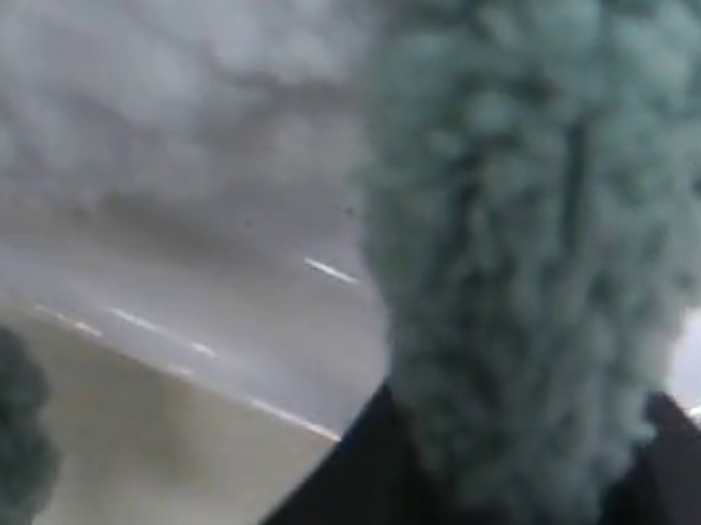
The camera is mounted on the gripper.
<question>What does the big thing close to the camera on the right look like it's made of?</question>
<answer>It looks like a soft, fuzzy fabric, similar to fleece or terry cloth.</answer>
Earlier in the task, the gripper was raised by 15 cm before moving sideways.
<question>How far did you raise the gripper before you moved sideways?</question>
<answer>I raised it by 15 cm.</answer>
<question>What's the camera depth reading for the spot at (601, 34)? Tell me briefly.</question>
<answer>It's about 2.4in away.</answer>
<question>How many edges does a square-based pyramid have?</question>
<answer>Eight edges</answer>
<question>Which has the lower depth value, the spot at pixel (289, 314) or the spot at pixel (484, 371)? Tell me briefly.</question>
<answer>It's the spot at pixel (484, 371).</answer>
<question>How far does the camera sit from the spot at pixel (331, 484)? Tell me briefly.</question>
<answer>Depth: 3.5in.</answer>
<question>In this photo, does the spot at pixel (296, 302) lie less than 10in from the point the shot was taken from?</question>
<answer>yes</answer>
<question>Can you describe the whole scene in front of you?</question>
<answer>A fuzzy green item fills much of the right side, close to the camera, with dark shapes at the bottom that are probably parts of my gripper. Behind it is a smooth grey surface with bright glints, and something fluffy and grey lies at the upper left. A beige surface and another bit of dark green show at the lower left.</answer>
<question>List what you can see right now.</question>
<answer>Fuzzy green item, fluffy grey material, shiny grey surface, beige surface, dark gripper parts, dark green patch</answer>
